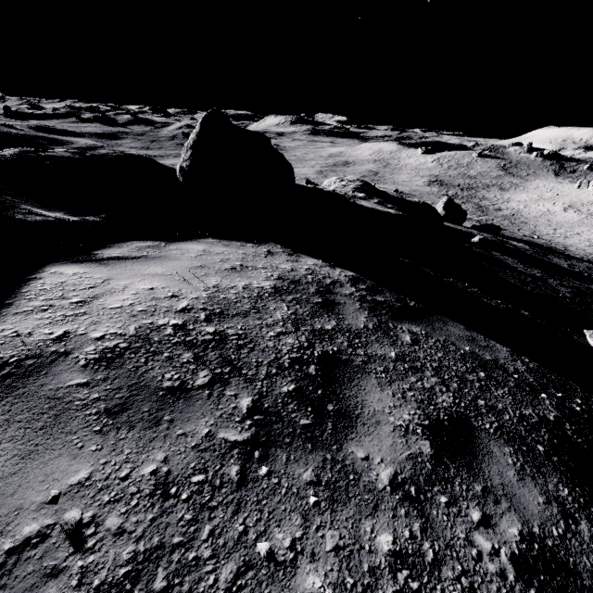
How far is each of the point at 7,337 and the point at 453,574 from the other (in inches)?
116

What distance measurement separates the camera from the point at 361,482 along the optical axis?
1707 millimetres

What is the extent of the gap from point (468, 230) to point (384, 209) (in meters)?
16.2

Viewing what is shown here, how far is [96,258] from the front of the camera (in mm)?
3803

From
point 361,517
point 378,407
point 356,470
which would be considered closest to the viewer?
point 361,517

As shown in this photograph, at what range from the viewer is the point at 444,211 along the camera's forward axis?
103ft

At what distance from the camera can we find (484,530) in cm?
166

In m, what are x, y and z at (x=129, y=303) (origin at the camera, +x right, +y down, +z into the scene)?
(-1.50, 0.06, 2.65)

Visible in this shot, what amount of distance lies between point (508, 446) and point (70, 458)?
2.94 meters

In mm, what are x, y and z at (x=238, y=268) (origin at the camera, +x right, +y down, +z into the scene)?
(-843, -411, 4316)

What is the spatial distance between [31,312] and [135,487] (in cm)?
182

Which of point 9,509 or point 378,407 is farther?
point 378,407

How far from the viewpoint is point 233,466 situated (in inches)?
62.0

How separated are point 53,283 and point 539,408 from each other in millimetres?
5072

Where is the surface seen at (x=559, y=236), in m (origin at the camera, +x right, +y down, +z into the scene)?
(39.45, -8.98, 44.53)

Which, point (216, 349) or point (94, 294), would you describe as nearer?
point (216, 349)

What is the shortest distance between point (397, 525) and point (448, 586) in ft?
0.95

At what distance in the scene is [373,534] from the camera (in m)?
1.47

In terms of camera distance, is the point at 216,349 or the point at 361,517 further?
the point at 216,349

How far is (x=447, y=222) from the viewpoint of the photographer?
3130 cm

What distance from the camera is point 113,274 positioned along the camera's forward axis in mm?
3297

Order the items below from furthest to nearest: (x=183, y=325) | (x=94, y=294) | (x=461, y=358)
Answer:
(x=461, y=358)
(x=94, y=294)
(x=183, y=325)

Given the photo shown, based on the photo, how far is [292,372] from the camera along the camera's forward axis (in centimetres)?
241
